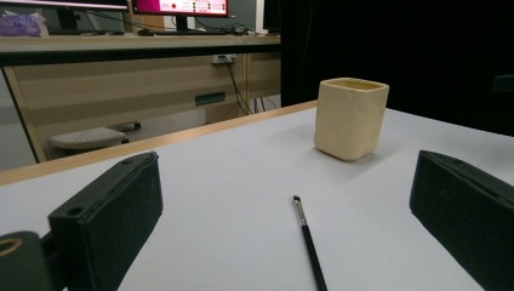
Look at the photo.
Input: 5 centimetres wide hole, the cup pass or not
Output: No
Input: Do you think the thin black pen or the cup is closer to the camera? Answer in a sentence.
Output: That would be the thin black pen.
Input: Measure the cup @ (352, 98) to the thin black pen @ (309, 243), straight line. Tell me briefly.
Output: 20.7 centimetres or so.
